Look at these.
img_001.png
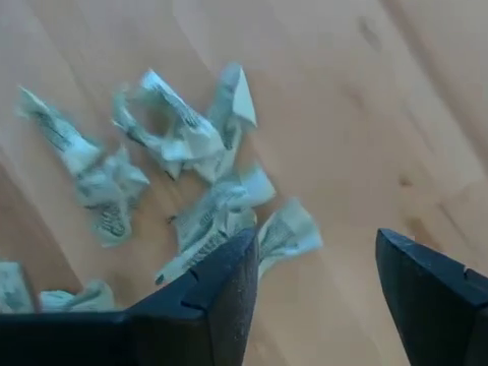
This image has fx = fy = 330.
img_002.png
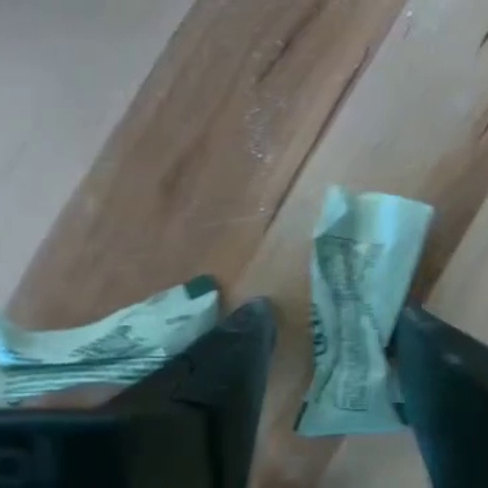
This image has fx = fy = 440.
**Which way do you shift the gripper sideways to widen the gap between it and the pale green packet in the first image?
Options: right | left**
right

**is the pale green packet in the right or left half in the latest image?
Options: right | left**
right

